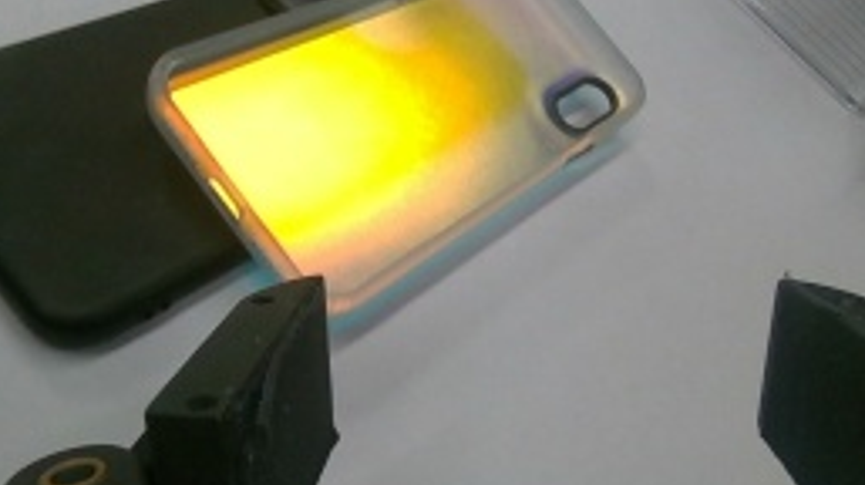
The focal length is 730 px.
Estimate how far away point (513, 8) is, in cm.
24.9
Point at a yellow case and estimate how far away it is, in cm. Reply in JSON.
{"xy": [402, 119], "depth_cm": 20.8}
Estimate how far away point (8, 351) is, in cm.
15.5
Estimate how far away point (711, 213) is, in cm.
25.5
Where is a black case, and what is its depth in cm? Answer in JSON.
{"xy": [48, 170], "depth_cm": 16.6}
